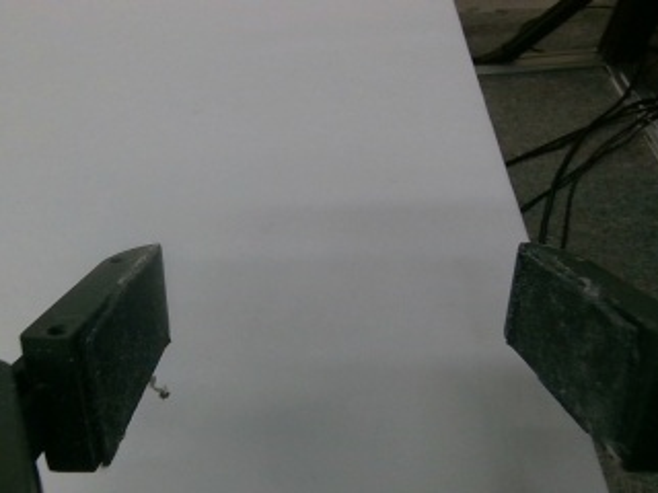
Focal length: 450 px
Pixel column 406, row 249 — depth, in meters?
Approximately 0.148 meters
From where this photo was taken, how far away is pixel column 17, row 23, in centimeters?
Approximately 27.4 centimeters
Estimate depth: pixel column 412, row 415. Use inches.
Approximately 4.7 inches
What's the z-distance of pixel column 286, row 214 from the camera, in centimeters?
Approximately 15.8 centimeters
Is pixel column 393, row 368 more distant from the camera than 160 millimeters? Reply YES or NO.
NO
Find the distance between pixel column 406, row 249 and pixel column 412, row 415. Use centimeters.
Approximately 5.3 centimeters
